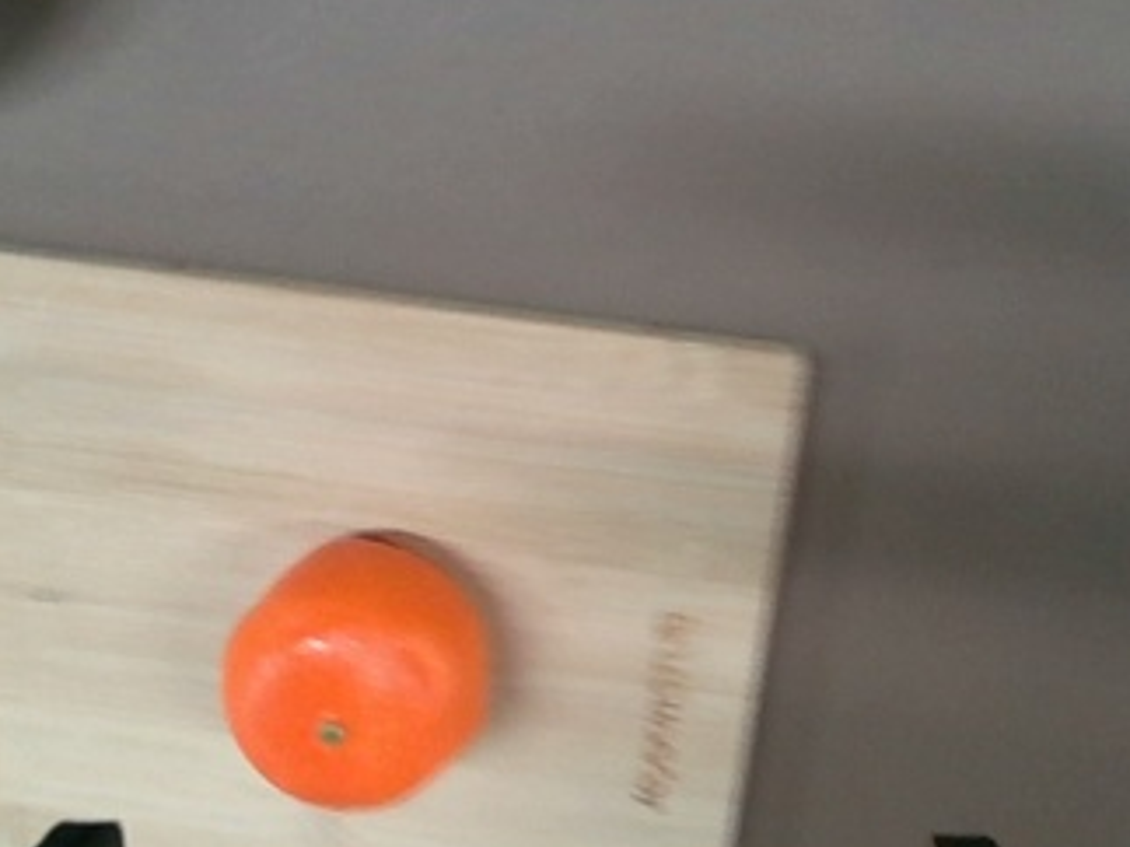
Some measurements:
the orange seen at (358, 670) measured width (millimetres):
75
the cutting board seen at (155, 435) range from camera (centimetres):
40.6
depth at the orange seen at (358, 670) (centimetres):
36.2
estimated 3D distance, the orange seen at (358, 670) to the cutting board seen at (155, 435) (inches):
4.0
